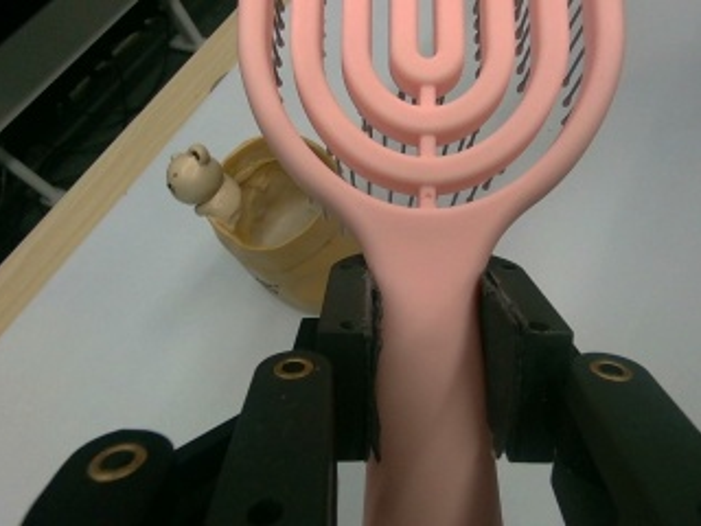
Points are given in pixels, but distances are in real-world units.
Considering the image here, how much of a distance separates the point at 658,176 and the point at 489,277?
0.242m

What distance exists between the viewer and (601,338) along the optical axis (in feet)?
0.739

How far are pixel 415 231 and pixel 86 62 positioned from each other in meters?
2.117

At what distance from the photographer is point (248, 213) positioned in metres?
0.276

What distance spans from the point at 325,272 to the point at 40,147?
1838 mm

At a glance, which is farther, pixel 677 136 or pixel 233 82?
pixel 233 82

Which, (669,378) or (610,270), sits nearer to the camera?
(669,378)

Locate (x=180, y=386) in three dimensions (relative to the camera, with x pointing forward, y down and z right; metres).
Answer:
(0.285, 0.073, -0.099)

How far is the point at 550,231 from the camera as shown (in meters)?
0.262

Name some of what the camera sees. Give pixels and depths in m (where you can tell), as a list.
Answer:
- tan cup (283, 235)
- pink hairbrush (428, 165): 0.077 m

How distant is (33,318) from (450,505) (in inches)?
14.59

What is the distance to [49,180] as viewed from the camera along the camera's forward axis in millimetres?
1601

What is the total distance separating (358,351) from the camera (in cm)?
6.6

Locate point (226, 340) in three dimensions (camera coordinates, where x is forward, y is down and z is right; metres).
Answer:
(0.291, 0.047, -0.074)

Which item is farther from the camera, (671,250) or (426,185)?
(671,250)

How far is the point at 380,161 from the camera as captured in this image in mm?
77

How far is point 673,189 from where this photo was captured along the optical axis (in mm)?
252

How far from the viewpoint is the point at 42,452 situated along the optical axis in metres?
0.291
